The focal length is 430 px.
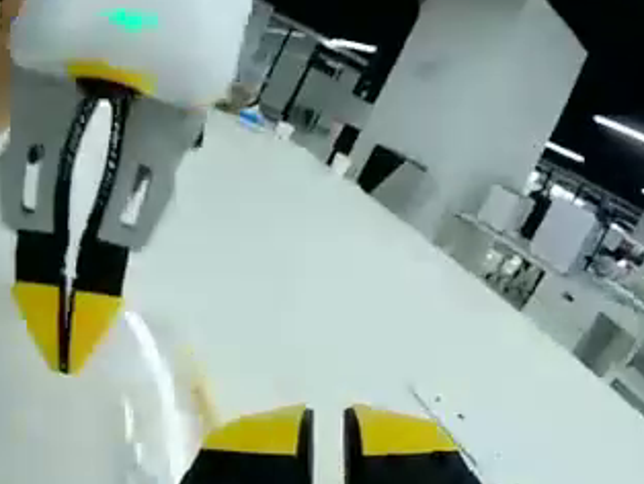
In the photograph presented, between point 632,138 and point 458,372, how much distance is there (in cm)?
465.9

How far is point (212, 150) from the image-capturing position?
42.44 inches

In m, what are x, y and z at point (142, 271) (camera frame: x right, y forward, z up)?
(-0.189, 0.430, -0.033)

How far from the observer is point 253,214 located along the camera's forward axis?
0.77m

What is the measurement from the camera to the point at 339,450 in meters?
0.33

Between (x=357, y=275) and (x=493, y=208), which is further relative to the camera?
(x=493, y=208)

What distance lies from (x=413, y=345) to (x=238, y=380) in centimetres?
29.8

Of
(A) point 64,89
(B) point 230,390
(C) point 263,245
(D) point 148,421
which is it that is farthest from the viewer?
(C) point 263,245

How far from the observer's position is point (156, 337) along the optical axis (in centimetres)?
35.0

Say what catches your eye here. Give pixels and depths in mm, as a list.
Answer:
- white pillar [468, 91]: 2805 mm

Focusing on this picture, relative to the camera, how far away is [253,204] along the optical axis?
2.724 feet

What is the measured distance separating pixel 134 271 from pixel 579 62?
3827 mm

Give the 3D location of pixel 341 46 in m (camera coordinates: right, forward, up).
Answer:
(0.234, 4.896, 2.380)

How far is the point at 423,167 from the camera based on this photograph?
112.65 inches

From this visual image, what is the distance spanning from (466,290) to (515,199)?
1808 mm

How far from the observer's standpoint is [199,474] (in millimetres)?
77

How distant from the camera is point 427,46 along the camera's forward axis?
10.456ft

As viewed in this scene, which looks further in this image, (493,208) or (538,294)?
(493,208)
